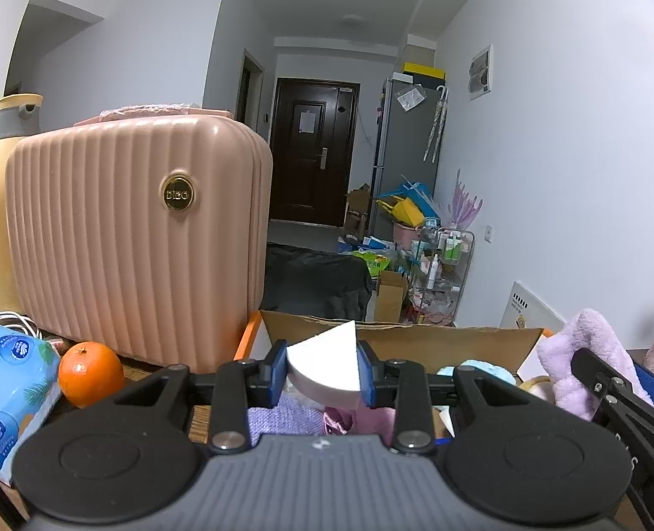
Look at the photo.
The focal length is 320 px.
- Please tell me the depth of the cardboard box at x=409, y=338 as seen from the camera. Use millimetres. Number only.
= 294
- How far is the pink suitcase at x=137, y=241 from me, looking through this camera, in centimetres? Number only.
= 21.7
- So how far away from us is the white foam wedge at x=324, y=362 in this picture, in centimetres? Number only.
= 13.2
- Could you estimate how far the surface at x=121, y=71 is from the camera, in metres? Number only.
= 1.943
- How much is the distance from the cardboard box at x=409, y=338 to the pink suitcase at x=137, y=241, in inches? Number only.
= 10.1
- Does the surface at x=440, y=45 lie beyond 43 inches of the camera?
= yes
